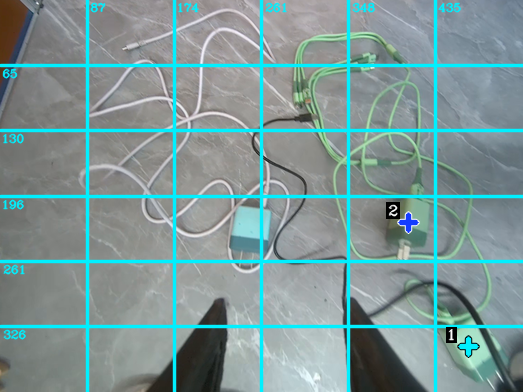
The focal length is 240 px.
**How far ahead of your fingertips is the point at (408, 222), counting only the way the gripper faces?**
Approximately 0.139 m

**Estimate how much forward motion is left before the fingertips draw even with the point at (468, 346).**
Approximately 0.074 m

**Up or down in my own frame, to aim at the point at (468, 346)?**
Down

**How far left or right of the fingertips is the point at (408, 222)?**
0.128 m to the right

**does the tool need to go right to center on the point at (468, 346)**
Yep

